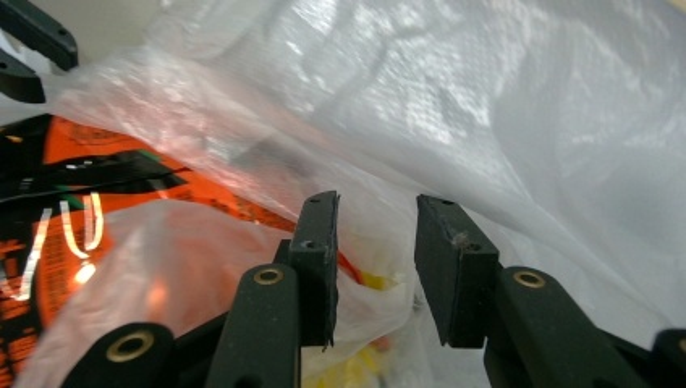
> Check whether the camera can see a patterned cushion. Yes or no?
No.
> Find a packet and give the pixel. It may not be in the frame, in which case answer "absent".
(x=81, y=202)
